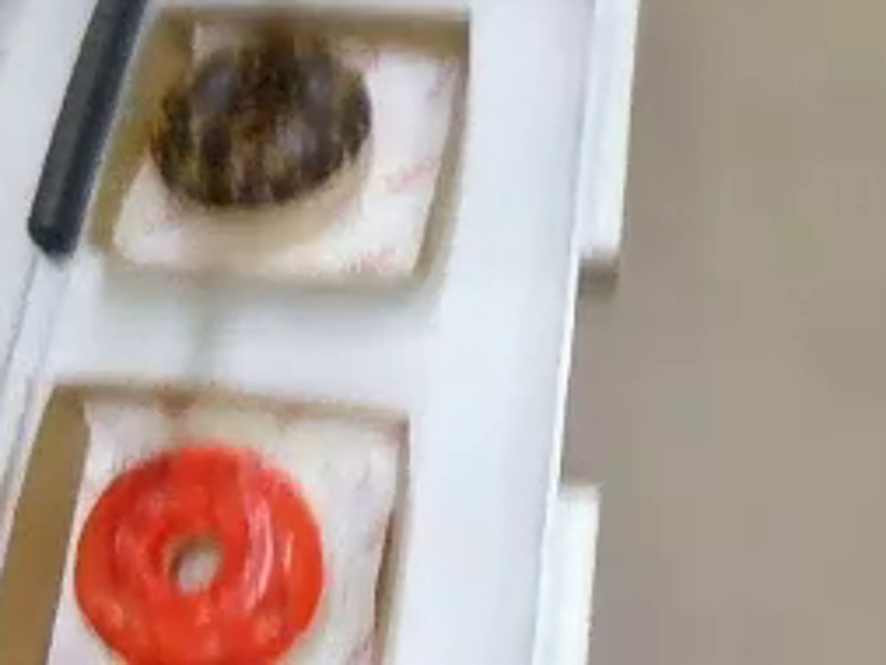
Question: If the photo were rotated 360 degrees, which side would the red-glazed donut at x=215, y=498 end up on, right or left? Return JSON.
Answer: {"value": "left"}

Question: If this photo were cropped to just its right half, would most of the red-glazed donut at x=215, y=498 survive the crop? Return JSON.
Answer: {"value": "no"}

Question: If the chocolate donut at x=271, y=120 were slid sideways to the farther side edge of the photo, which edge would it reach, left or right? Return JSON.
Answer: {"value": "right"}

